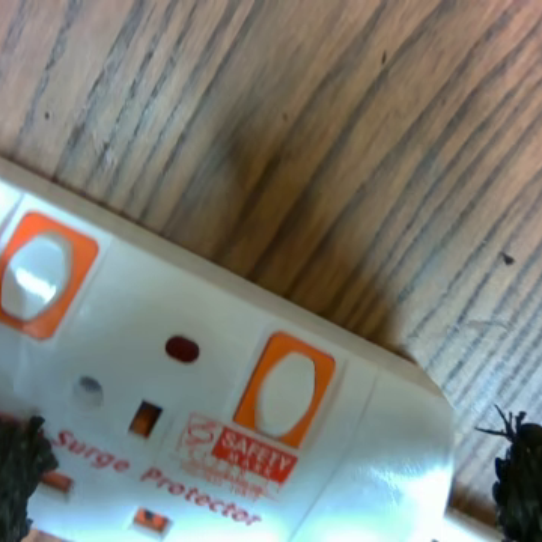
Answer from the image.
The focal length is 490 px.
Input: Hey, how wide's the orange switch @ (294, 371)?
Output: 1.5cm
